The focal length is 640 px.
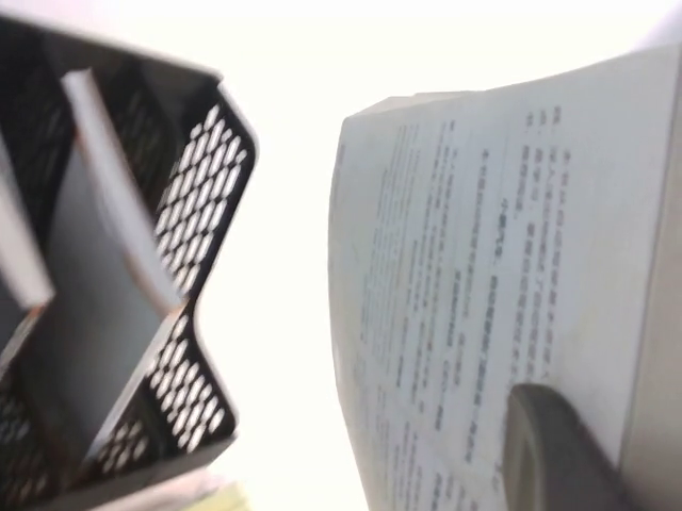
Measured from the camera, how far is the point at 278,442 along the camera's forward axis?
765 millimetres

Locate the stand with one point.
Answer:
[108, 266]

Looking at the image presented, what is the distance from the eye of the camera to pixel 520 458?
0.100 metres

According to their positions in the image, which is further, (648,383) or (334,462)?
(334,462)

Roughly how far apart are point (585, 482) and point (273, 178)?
0.718 meters

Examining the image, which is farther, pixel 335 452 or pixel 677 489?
pixel 335 452

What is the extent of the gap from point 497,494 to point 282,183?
0.689 metres

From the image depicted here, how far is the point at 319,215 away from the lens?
886 millimetres

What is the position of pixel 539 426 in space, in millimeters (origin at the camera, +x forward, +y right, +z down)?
(93, 29, 22)

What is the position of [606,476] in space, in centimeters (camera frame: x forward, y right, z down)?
(8.0, 3.3, 2.6)

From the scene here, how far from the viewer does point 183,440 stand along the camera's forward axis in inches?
22.54

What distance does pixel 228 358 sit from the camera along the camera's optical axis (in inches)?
31.40

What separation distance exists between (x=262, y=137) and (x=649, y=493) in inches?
25.99

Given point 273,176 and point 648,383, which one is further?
point 273,176

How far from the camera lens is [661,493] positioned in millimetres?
98

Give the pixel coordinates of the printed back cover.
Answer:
(480,266)

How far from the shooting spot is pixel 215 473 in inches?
26.55

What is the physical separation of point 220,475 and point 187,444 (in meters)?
0.120

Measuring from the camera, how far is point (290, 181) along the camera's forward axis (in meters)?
0.797
